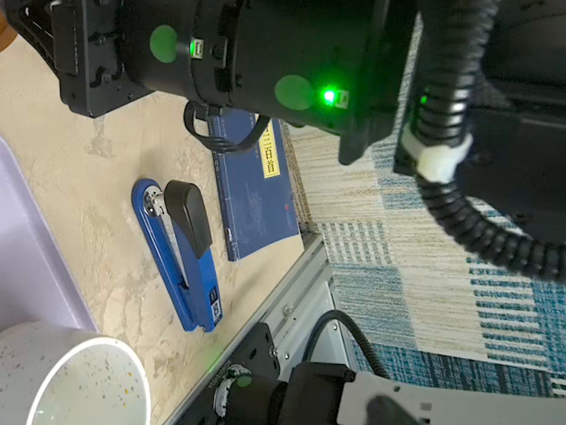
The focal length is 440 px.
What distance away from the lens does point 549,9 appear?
15.2cm

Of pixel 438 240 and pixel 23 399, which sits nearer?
pixel 23 399

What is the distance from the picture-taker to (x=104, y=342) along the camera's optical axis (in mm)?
242

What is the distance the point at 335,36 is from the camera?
0.158 metres

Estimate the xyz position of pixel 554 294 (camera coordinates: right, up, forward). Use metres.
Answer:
(0.296, -0.084, 0.634)

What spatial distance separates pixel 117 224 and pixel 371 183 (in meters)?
0.396

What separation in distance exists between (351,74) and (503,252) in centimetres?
6.8

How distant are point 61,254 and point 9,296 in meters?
0.045

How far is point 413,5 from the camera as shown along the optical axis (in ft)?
0.491

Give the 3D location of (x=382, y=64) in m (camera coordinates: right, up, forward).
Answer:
(0.031, 0.047, 0.159)

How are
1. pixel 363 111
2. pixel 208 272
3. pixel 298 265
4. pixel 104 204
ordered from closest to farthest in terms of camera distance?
pixel 363 111
pixel 104 204
pixel 208 272
pixel 298 265

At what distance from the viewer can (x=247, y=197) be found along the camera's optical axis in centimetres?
53.6

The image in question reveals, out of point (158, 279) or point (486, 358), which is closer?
point (158, 279)

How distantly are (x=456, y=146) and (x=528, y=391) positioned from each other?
65.5cm

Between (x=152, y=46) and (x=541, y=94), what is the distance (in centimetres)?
13.4

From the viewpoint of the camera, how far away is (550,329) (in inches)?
25.79

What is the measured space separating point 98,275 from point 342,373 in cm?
23.7

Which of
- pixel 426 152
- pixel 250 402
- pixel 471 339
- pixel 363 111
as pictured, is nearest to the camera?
pixel 426 152

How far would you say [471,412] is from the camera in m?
0.373

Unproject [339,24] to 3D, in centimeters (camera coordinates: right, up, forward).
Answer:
(1.7, 6.0, 15.6)

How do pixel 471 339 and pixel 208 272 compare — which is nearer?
pixel 208 272

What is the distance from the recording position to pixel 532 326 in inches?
26.05

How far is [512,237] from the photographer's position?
157 mm
